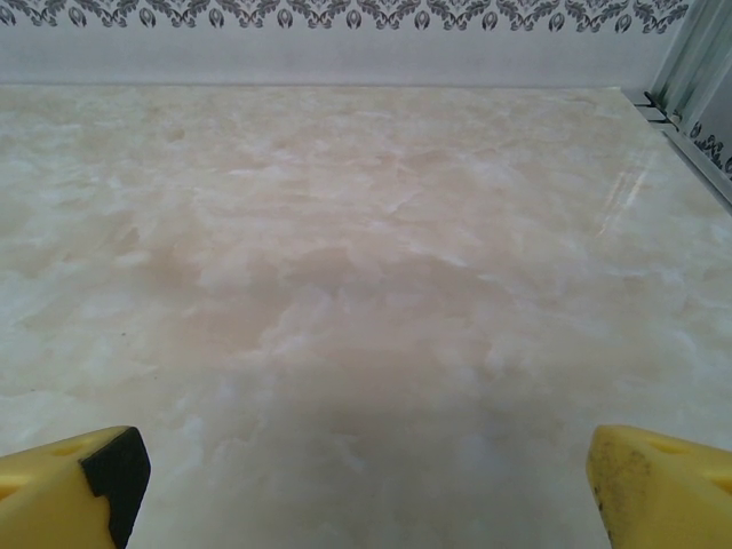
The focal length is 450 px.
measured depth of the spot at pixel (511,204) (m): 0.28
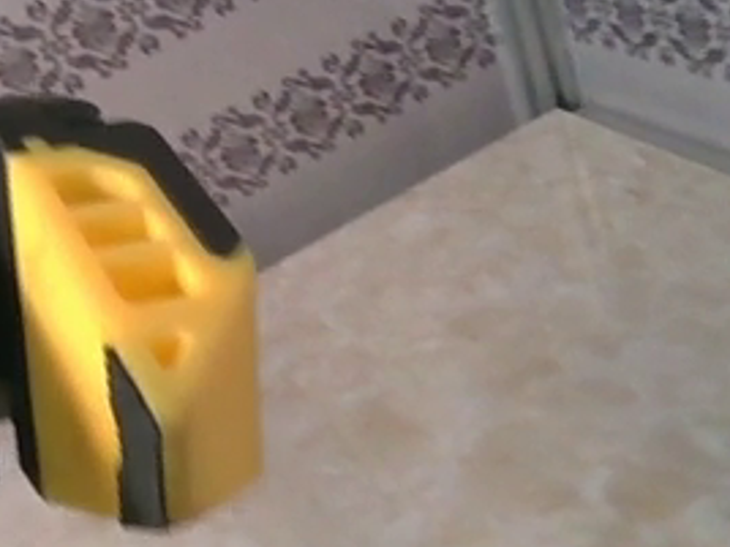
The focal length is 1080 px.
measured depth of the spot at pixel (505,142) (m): 0.83
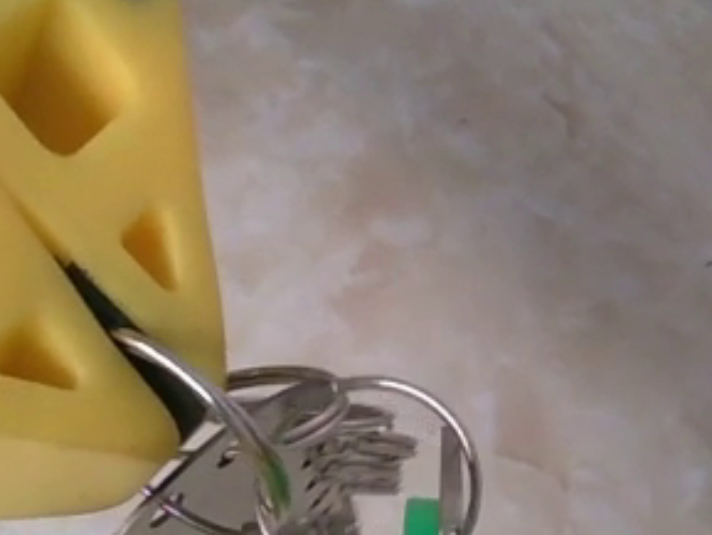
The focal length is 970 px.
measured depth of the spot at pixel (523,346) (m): 0.39
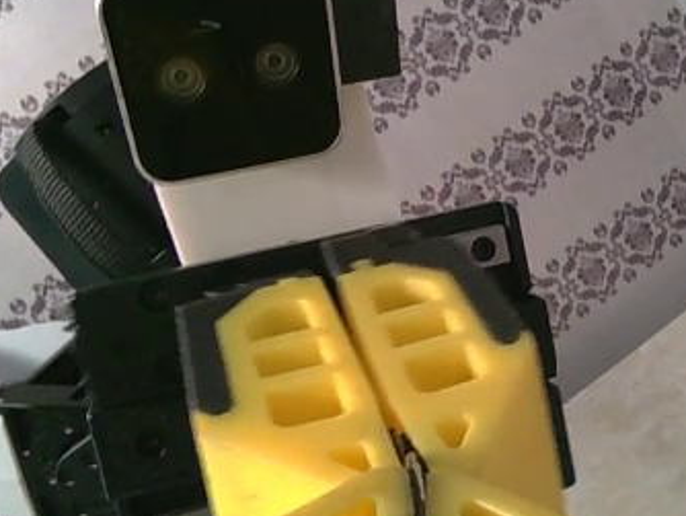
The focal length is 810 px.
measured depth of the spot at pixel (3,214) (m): 0.74
